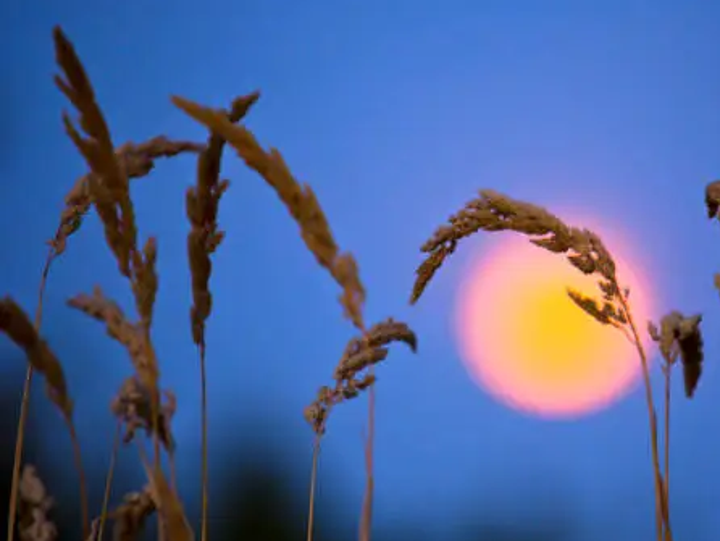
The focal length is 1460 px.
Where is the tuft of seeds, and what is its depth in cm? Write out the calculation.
Location: (205, 218)
Endpoints: (192, 338), (234, 99)
Apparent size = √((234 − 192)² + (338 − 99)²) = 243 px
True size ≈ 9.4 cm
Distance from the camera = focal length × true size / apparent size = 1460 × 9.4 / 243 = 56.5 cm
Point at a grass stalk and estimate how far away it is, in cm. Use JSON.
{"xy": [105, 499], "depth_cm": 61.5}
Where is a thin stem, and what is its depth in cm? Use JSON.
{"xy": [667, 438], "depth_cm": 62.0}
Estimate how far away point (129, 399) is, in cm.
51.2
